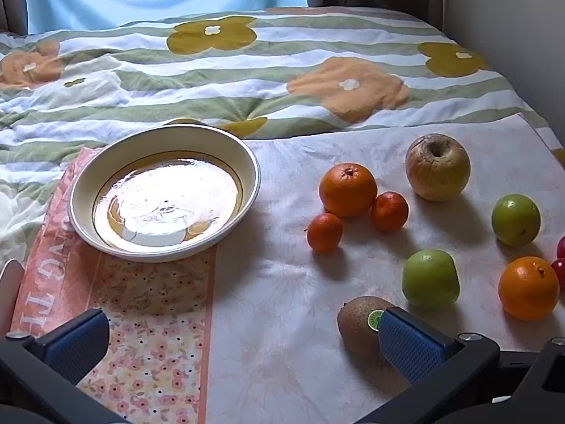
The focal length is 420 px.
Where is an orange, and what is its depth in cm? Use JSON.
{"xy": [528, 284], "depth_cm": 29.8}
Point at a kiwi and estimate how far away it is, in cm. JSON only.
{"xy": [361, 340], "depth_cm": 30.0}
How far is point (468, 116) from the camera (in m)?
0.83
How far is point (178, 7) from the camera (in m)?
1.54
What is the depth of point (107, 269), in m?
0.39
